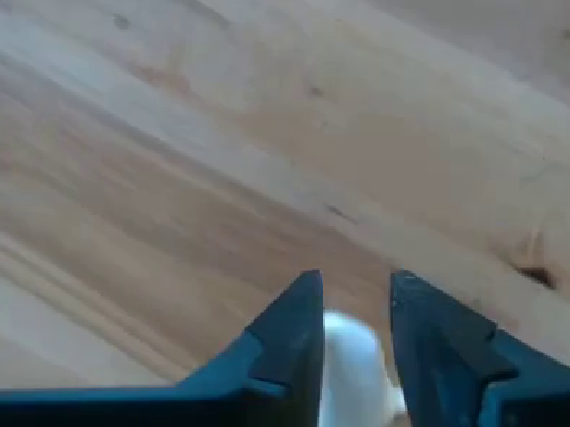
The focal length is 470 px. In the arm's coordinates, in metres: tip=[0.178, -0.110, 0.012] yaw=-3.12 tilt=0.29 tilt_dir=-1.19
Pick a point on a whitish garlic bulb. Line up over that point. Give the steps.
Whitish garlic bulb: at (349, 365)
Spot straight below the gripper: (366, 269)
Offset right in the picture ≈ -0.005 m
Offset up in the picture ≈ -0.026 m
Picture right, in the arm's axes = (cos(yaw), sin(yaw)) = (cos(-3.12), sin(-3.12)) = (-1.000, -0.022)
Picture up, in the arm's axes = (-sin(yaw), cos(yaw)) = (0.022, -1.000)
Move = offset right × picture right + offset up × picture up = -0.005 × (-1.000, -0.022) + (-0.026) × (0.022, -1.000) = (0.004, 0.026) m
New position = tip + move = (0.178, -0.110) + (0.004, 0.026) = (0.182, -0.084) m
Distance to move = √(0.004² + 0.026²) = 0.026 m
Lined up before moving (within 0.02 m)? 0.026 ≥ 0.02, so no
